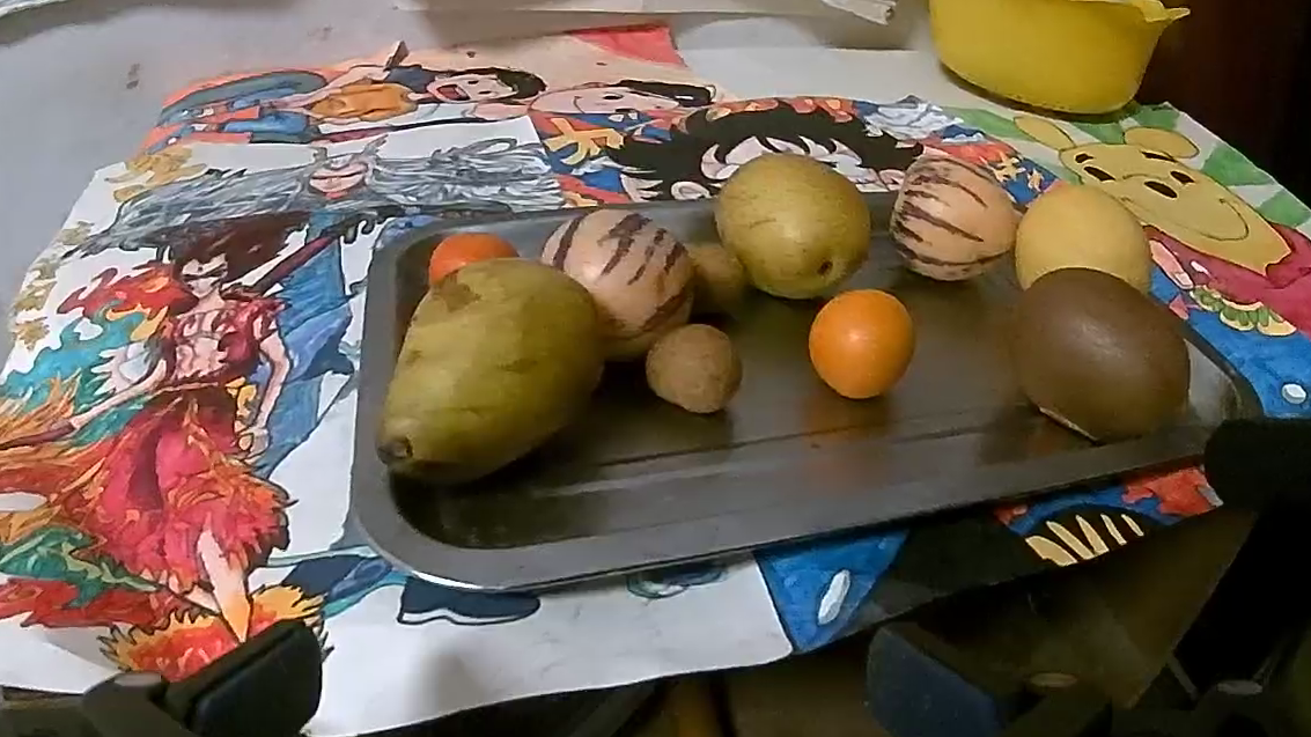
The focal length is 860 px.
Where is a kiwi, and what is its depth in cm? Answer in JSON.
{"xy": [692, 367], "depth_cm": 25.4}
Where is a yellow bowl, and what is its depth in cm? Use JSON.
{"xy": [1039, 49], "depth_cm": 49.6}
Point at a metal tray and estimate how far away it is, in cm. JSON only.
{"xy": [647, 483], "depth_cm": 24.3}
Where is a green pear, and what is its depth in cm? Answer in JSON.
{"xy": [789, 215], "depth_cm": 29.2}
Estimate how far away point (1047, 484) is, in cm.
21.6
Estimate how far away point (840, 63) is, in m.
0.614
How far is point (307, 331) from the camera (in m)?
0.312
